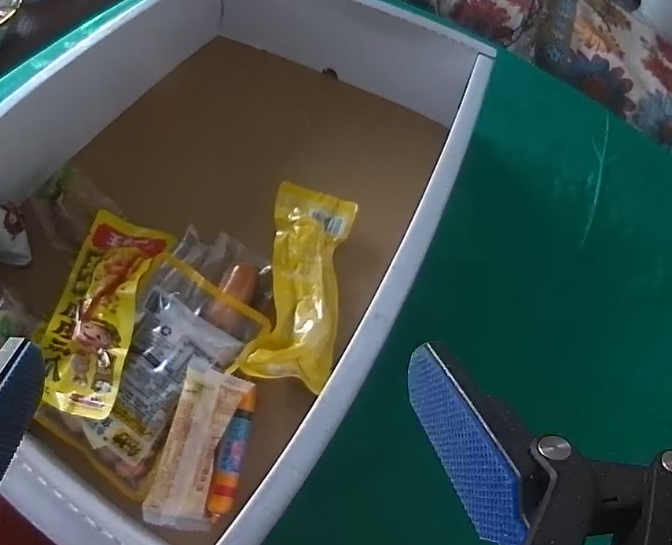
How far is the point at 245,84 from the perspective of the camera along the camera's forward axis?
1.525 ft

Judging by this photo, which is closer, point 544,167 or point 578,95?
point 544,167

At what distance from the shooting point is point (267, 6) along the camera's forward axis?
45.7 cm

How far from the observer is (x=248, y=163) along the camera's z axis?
1.353ft

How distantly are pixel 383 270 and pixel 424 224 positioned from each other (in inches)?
3.96

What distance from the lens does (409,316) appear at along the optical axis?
373 millimetres

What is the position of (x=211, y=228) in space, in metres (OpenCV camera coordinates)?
(-0.099, -0.035, 0.373)

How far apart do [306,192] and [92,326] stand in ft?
0.644

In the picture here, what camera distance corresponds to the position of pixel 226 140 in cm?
42.1

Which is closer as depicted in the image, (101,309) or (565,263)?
(101,309)

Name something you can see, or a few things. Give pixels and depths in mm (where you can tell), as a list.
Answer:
- green cloth (582, 278): 421 mm
- white-walled box (417, 199)

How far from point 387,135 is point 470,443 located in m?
0.405

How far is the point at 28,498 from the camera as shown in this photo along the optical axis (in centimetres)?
17.1

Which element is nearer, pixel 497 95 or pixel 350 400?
pixel 350 400

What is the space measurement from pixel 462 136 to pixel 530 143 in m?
0.213

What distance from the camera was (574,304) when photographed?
0.406 meters

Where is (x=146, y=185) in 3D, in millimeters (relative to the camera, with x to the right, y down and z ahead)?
(-159, -73, 383)

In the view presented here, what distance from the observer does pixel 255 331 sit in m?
0.321
